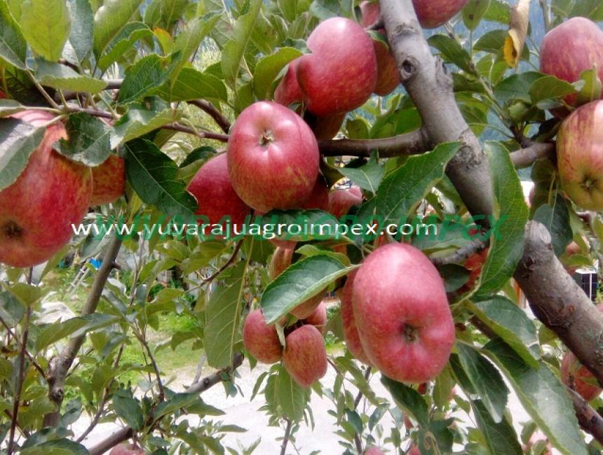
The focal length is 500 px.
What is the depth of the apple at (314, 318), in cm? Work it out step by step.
Endpoints: (324, 301), (304, 323)
Physical span ≈ 6.4 cm
Apparent span = √((324 − 304)² + (323 − 301)²) = 30 px
Distance = focal length × physical span / apparent span = 500 × 6.4 / 30 = 106.7 cm
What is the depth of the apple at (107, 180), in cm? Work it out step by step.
Endpoints: (111, 155), (108, 203)
Physical span ≈ 5.7 cm
Apparent span = √((111 − 108)² + (203 − 155)²) = 48 px
Distance = focal length × physical span / apparent span = 500 × 5.7 / 48 = 59.4 cm
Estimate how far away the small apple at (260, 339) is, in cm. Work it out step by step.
Endpoints: (253, 310), (272, 363)
Physical span ≈ 11.0 cm
Apparent span = √((272 − 253)² + (363 − 310)²) = 56 px
Distance = focal length × physical span / apparent span = 500 × 11.0 / 56 = 98.2 cm
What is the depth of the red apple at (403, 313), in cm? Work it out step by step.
Endpoints: (385, 244), (422, 383)
Physical span ≈ 13.0 cm
Apparent span = √((422 − 385)² + (383 − 244)²) = 144 px
Distance = focal length × physical span / apparent span = 500 × 13.0 / 144 = 45.1 cm
